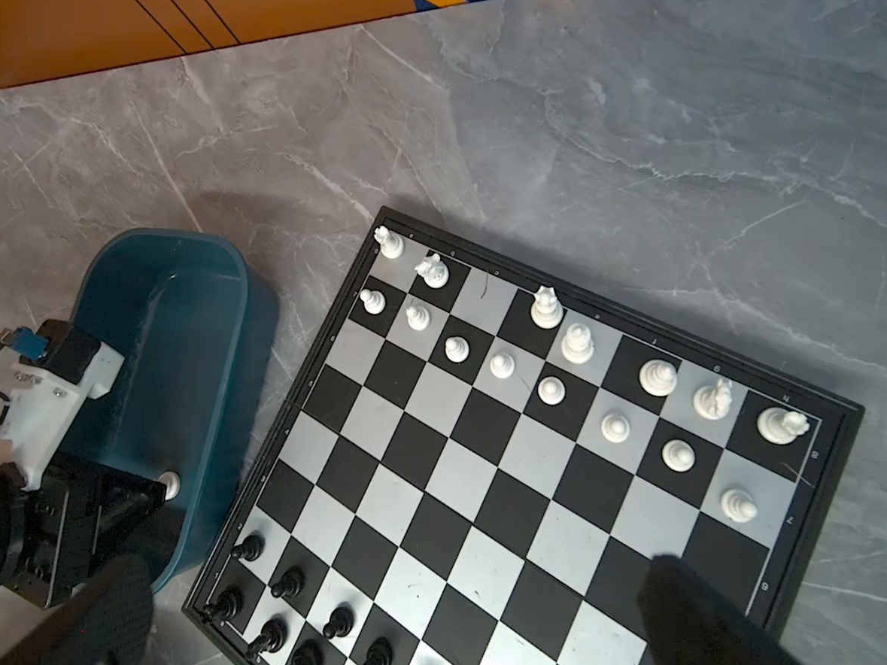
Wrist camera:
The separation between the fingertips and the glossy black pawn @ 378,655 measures 267 millimetres.
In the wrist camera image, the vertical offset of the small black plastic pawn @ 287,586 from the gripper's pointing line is 225 millimetres down.
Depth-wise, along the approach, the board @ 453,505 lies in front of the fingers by 171 millimetres.
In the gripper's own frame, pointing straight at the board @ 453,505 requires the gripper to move down.
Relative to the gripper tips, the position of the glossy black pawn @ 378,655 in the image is lower.
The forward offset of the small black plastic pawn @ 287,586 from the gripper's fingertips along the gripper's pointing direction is 155 millimetres.
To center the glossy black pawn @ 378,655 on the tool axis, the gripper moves 7 millimetres to the left and 238 millimetres down.
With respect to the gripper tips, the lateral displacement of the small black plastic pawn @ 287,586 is 67 millimetres to the left.
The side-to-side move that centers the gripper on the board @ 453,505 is 41 millimetres to the right.
